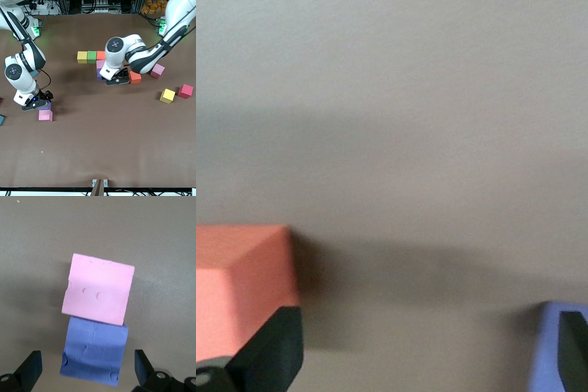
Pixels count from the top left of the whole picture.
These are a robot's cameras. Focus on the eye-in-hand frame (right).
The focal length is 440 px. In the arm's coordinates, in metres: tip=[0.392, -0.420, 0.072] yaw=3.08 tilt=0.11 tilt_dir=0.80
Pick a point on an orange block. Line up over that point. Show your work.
Orange block: at (196, 299)
Going straight down, the gripper lands at: (450, 255)
Gap right in the image: about -0.109 m
Gap up in the image: about 0.001 m
Image right, in the arm's axes = (cos(yaw), sin(yaw)) = (cos(3.08), sin(3.08)) = (-0.998, 0.062)
Image up, in the arm's axes = (-sin(yaw), cos(yaw)) = (-0.062, -0.998)
Move = gap right * image right + gap up * image up = -0.109 * (-0.998, 0.062) + 0.001 * (-0.062, -0.998) = (0.109, -0.008) m
Goal = tip + move = (0.392, -0.420) + (0.109, -0.008) = (0.501, -0.428) m
Length of the move = sqrt(0.109^2 + (-0.008)^2) = 0.109 m
Lined up already (within 0.02 m)? 0.109 >= 0.02, so no
